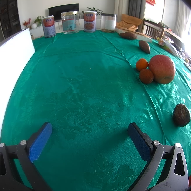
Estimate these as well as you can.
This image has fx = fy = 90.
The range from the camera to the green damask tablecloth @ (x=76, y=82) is 6.1 in.
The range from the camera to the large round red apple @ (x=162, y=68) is 5.3 in.
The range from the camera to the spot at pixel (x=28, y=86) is 5.7 in.
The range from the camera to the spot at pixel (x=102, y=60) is 8.0 in.
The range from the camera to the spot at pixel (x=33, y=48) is 9.0 in.
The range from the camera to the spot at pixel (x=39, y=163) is 2.8 in.
